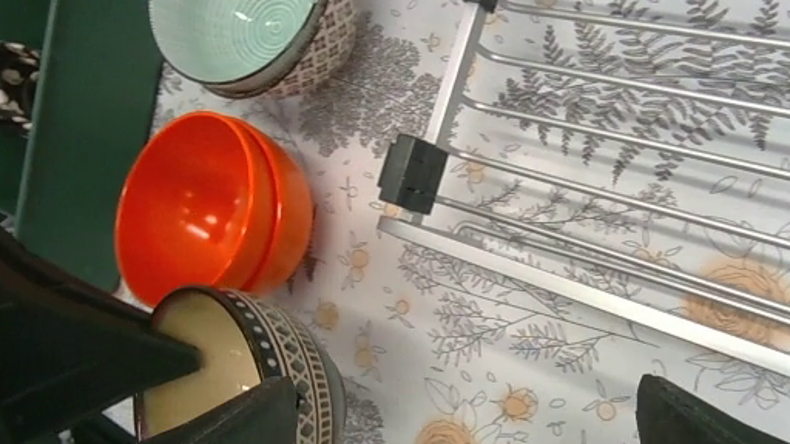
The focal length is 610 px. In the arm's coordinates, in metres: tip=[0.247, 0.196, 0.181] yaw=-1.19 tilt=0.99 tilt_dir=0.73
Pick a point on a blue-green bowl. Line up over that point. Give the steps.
Blue-green bowl: pixel (241, 0)
Spot straight below the gripper: (628, 361)
Error right in the picture ~ -0.210 m
Error up in the picture ~ 0.208 m
Picture right, in the arm's axes = (cos(yaw), sin(yaw)) = (cos(-1.19), sin(-1.19)) = (0.372, -0.928)
Picture up, in the arm's axes = (-sin(yaw), cos(yaw)) = (0.928, 0.372)
Move = error right * picture right + error up * picture up = -0.210 * (0.372, -0.928) + 0.208 * (0.928, 0.372) = (0.115, 0.272) m
Target = tip + move = (0.247, 0.196) + (0.115, 0.272) = (0.362, 0.468) m
Distance to move = sqrt(0.115**2 + 0.272**2) = 0.295 m
Lined up before moving (within 0.02 m)? 0.295 >= 0.02, so no
